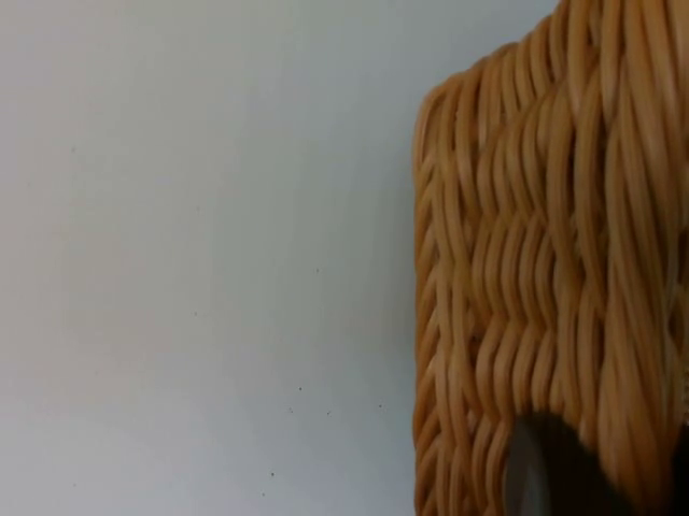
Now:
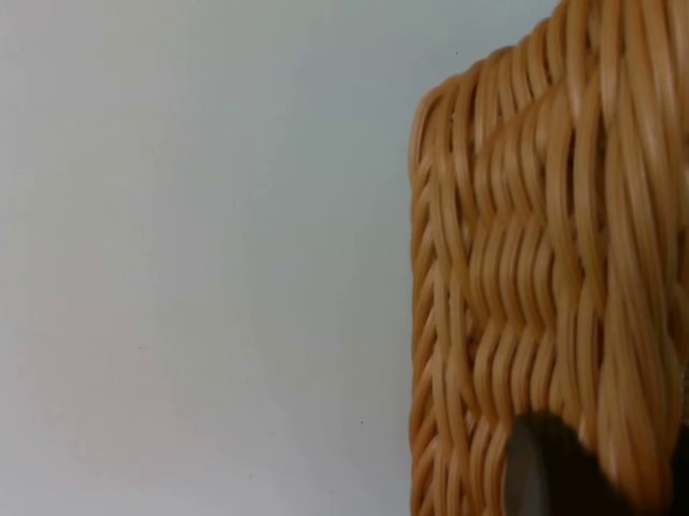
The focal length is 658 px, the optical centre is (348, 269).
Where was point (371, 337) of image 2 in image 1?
[331, 174]
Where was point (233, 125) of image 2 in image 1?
out of view
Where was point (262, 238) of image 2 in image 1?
[216, 37]
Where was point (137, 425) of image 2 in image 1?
[60, 239]
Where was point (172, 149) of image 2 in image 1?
out of view
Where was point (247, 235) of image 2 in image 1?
[198, 31]
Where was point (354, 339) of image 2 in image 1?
[313, 173]
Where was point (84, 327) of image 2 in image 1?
out of view
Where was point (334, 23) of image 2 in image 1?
out of view
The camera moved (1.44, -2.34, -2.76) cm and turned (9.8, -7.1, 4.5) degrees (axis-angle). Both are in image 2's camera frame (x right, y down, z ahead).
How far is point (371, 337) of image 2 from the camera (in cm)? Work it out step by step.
Same point in image 1: (331, 174)
Lens distortion: small
Corrected for the turn = (331, 174) rotated by (-9.8, 7.1, -4.5) degrees = (410, 285)
Shift in y = 285 - 337 = -52 px
Pixels from centre = 285 - 269 = 16 px
Depth = (focal length × move down - pixels from centre × move ahead) / shift = (658 × (-2.34) - 16 × (-2.76)) / (-52) = (-1539.72 - (-44.16)) / (-52) = -1495.56 / (-52) = 28.8 cm
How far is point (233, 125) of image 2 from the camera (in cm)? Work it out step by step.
Same point in image 1: out of view, so can't triangulate
Depth ≈ 26.1 cm
